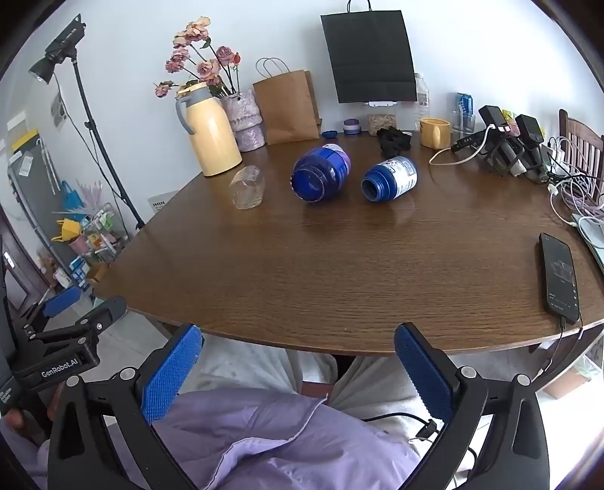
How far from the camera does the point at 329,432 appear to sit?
0.164 meters

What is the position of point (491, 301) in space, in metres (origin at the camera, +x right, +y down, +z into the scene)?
(0.217, 0.052, 0.192)

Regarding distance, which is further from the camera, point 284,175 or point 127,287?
point 284,175

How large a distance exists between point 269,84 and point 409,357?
0.874m

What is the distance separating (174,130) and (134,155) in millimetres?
409

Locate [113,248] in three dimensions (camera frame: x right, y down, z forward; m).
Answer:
(-1.537, -0.053, 1.460)

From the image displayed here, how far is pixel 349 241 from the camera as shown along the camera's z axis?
31.6 centimetres

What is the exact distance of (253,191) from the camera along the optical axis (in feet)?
1.427

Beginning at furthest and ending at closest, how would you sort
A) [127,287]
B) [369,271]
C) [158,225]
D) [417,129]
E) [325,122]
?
1. [325,122]
2. [417,129]
3. [158,225]
4. [127,287]
5. [369,271]

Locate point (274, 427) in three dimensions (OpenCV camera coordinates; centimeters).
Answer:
(-2.4, 16.7, 17.8)

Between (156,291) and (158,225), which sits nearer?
(156,291)

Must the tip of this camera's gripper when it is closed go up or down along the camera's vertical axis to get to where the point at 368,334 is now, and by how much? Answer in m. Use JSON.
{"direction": "down", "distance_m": 0.042}

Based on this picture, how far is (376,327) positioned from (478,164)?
524 millimetres

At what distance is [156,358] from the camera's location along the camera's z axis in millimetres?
71

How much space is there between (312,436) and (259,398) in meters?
0.089

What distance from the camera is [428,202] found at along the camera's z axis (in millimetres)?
345

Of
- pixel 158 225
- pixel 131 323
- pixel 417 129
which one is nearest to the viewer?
pixel 158 225

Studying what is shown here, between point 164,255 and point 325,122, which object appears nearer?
point 164,255

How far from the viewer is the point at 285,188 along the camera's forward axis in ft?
1.573

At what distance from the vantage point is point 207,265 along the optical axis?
1.131ft

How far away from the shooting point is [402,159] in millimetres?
348

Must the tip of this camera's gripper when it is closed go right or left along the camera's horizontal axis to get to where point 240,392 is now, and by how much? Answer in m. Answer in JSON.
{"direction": "left", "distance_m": 0.073}

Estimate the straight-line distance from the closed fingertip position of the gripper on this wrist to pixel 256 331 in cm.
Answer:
13.2

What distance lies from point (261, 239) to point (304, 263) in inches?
3.86

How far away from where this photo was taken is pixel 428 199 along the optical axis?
352mm

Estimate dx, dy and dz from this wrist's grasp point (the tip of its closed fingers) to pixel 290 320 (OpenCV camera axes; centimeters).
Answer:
(-1.1, 3.4, 11.5)

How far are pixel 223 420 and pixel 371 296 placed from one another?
211mm
